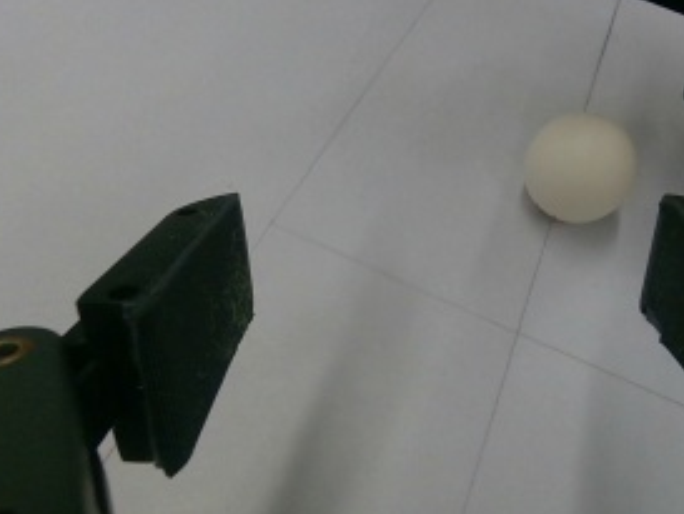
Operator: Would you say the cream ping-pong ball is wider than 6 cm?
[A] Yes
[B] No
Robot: B
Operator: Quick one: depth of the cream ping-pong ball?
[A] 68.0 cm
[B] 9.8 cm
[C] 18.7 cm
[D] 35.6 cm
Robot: C
